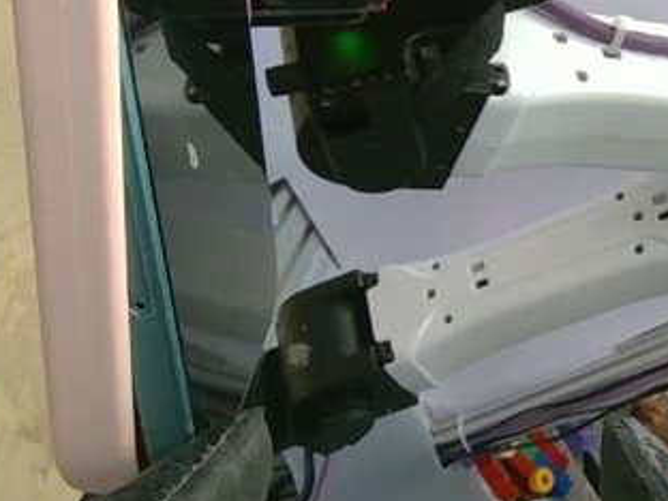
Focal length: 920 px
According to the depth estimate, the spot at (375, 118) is 0.322 metres from the camera.
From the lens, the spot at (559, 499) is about 1.048 metres away.
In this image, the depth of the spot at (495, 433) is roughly 0.884 metres.
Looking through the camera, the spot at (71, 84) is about 0.115 metres away.
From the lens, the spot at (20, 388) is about 0.496 metres away.
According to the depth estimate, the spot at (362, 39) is 0.312 metres from the camera.
